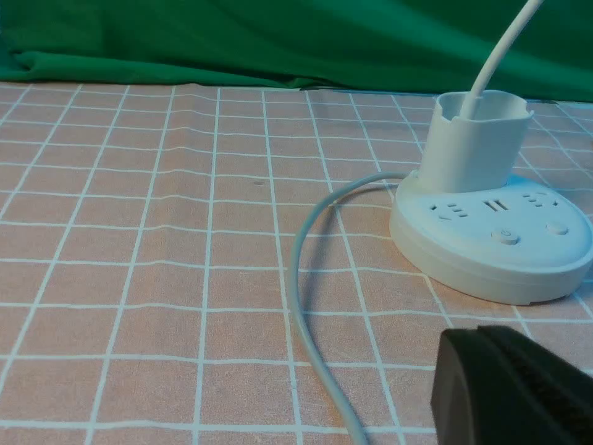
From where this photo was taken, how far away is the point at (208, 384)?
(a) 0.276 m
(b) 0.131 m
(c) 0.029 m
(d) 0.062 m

(a) 0.276 m

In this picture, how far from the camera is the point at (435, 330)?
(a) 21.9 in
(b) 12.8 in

(b) 12.8 in

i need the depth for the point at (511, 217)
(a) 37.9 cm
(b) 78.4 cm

(a) 37.9 cm

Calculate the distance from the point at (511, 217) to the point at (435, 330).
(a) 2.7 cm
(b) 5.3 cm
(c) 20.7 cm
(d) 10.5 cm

(d) 10.5 cm

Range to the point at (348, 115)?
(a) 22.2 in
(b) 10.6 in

(a) 22.2 in

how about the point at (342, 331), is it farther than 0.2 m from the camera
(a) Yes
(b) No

(a) Yes

